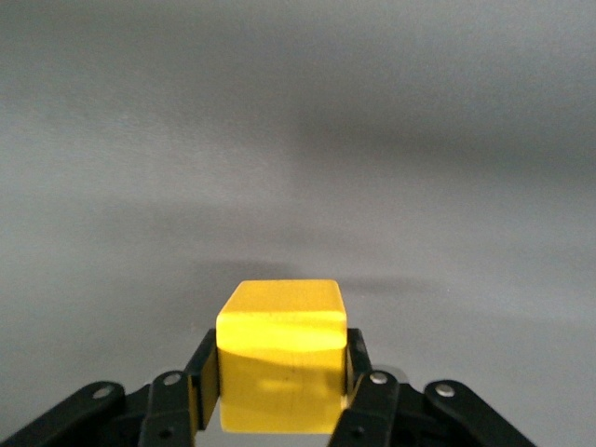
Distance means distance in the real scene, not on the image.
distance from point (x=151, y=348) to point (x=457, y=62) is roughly 319 millimetres
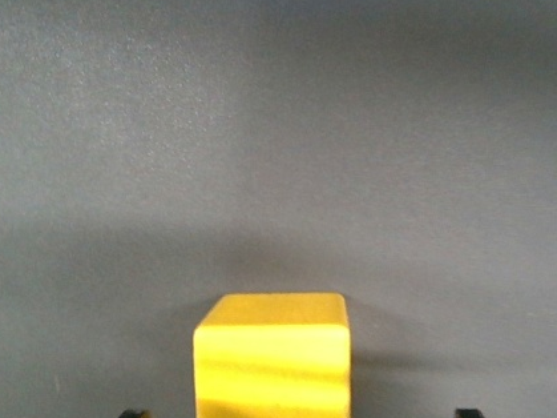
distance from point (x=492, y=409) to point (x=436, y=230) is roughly 80 millimetres
